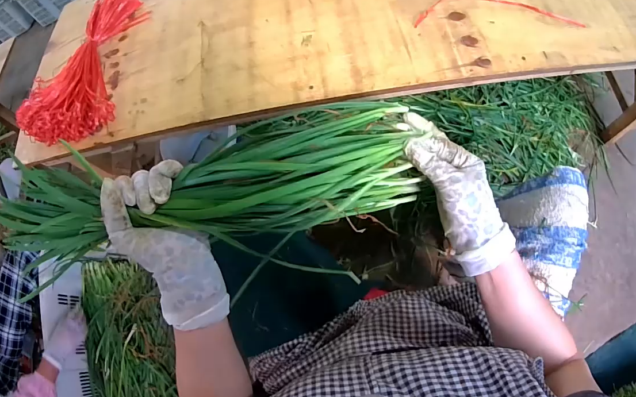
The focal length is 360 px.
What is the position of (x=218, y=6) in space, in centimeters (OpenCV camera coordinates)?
(-17.5, -32.4, 52.6)

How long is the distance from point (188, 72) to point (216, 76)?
5.4cm

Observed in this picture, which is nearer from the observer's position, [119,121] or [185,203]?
[185,203]

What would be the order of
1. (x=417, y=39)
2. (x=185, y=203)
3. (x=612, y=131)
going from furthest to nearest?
(x=612, y=131), (x=417, y=39), (x=185, y=203)

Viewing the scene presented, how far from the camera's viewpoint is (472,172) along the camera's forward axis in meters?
0.31

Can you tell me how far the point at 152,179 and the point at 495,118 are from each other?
970mm

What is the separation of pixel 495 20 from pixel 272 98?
0.35m

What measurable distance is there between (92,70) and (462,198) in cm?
62.8

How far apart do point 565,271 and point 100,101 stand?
0.80 m

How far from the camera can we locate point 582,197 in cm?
46.8

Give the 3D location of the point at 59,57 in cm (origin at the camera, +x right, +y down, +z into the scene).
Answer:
(-58.0, -28.6, 58.2)

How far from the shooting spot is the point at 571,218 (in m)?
0.46

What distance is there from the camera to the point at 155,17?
549 mm

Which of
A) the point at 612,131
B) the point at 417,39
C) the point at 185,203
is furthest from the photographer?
the point at 612,131

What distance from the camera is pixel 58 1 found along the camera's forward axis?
63.04 inches

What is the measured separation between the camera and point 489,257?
0.977ft

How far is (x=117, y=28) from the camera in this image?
1.826ft

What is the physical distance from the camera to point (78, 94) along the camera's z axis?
485 millimetres

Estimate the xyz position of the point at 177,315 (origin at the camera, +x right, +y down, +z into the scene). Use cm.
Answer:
(-13.5, 11.7, 31.2)

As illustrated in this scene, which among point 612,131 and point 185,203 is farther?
point 612,131

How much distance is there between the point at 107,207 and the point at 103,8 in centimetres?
53.0

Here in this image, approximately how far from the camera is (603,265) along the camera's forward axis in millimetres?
877
